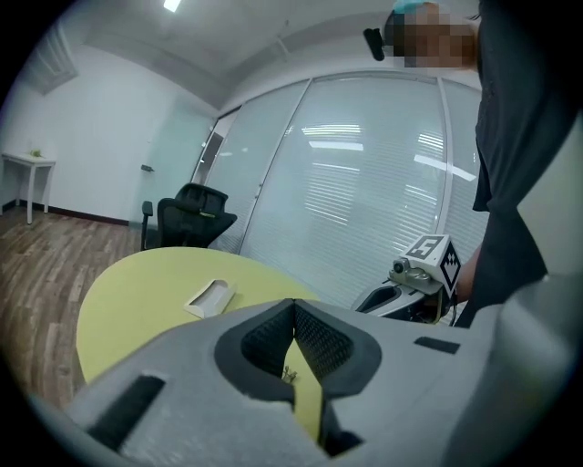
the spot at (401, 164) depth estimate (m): 0.530
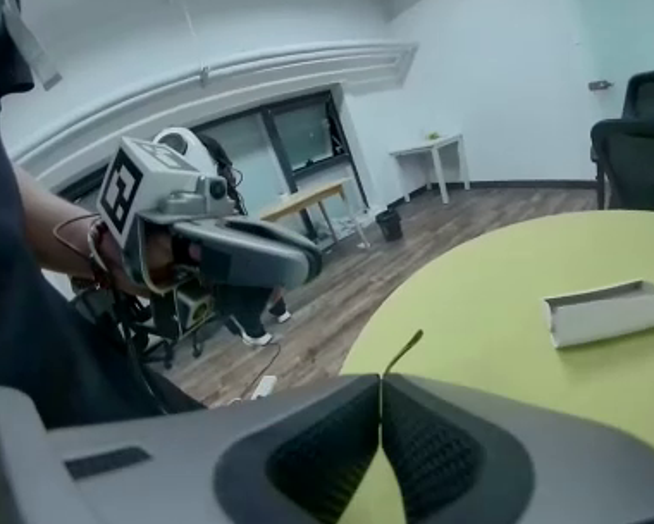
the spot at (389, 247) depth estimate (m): 2.364
